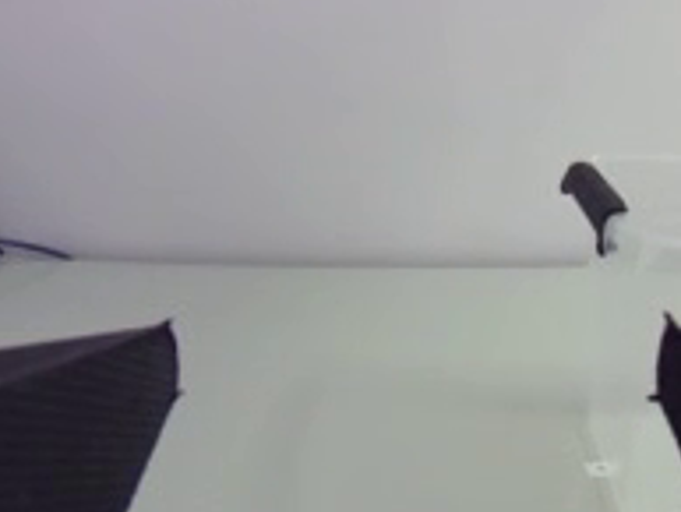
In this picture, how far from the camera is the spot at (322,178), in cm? About 80.5 cm
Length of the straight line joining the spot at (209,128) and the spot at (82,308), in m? About 0.222 m
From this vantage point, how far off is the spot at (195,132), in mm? About 794 mm
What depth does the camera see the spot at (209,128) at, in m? About 0.792 m
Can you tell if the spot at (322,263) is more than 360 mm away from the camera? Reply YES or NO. YES
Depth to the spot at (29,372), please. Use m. About 0.075 m
